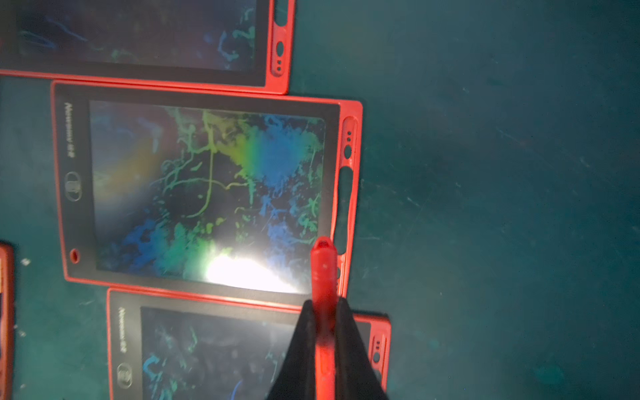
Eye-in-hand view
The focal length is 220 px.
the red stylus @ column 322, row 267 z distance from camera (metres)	0.083
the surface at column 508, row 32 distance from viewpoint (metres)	0.141
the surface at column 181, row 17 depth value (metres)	0.154
